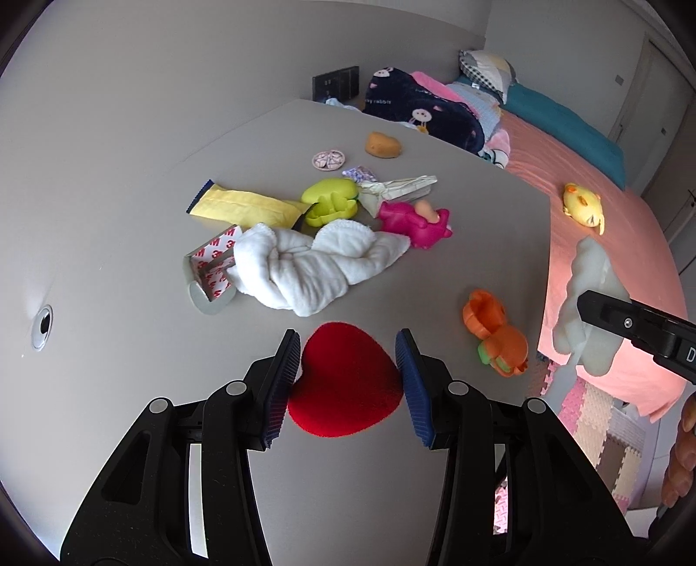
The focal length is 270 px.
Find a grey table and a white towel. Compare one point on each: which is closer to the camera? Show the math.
Grey table: pixel (130, 218), depth ≈ 25.2 cm
White towel: pixel (312, 266), depth ≈ 17.7 cm
Compare the depths: 17.7 < 25.2
Closer: white towel
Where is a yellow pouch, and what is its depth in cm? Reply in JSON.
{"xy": [243, 205], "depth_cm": 23.0}
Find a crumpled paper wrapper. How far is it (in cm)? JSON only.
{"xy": [400, 187], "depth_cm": 24.0}
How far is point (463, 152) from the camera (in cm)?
35.4
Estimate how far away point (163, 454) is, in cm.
4.5
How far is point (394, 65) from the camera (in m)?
0.64
